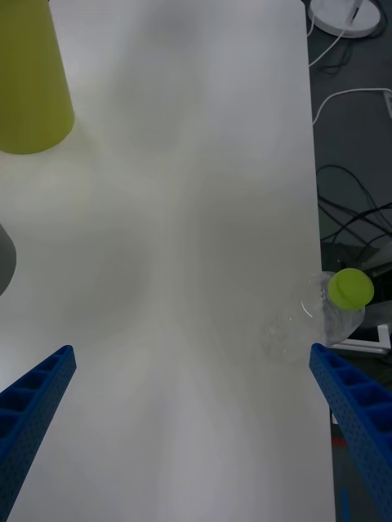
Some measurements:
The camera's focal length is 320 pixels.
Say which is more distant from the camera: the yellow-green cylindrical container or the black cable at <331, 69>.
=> The black cable.
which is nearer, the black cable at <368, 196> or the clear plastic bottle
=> The clear plastic bottle.
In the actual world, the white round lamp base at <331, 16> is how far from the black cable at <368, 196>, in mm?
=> About 1364 millimeters.
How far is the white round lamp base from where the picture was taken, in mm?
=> About 2018 millimeters.
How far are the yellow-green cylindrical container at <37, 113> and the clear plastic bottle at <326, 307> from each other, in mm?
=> About 490 millimeters.
